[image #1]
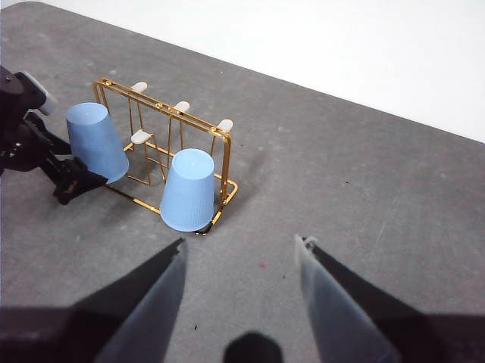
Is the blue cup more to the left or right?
left
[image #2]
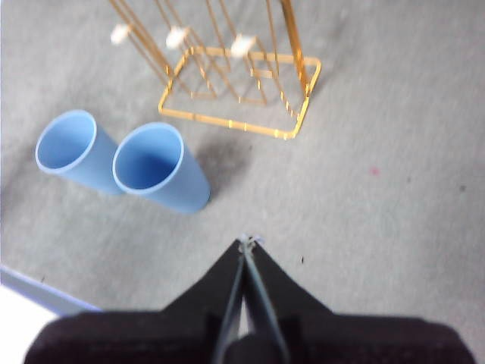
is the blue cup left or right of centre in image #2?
left
